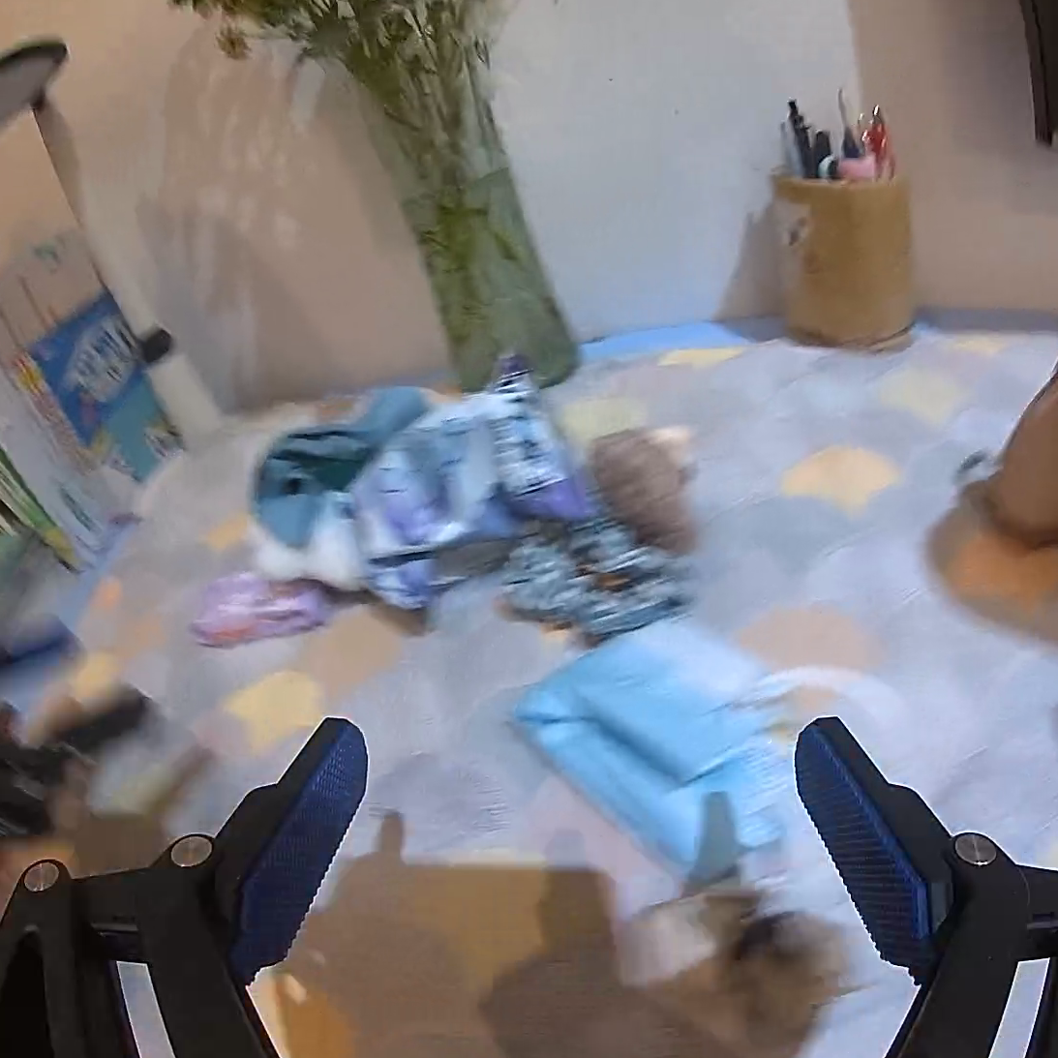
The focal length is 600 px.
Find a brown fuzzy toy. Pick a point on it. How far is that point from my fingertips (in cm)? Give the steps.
Where the fingertips would meet: pixel (580, 722), depth ≈ 12.9 cm
Brown fuzzy toy: pixel (637, 472), depth ≈ 22.5 cm
Ahead = object depth - fingertip depth = 22.5 - 12.9 = 9.6 cm
Right of the fingertips ≈ 2.3 cm
Down from the fingertips ≈ -6.9 cm
Total distance = √(ahead² + right² + down²) = √(9.6² + 2.3² + (-6.9)²) = 12.0 cm
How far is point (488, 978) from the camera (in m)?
0.15
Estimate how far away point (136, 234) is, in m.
0.41
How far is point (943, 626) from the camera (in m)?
0.20
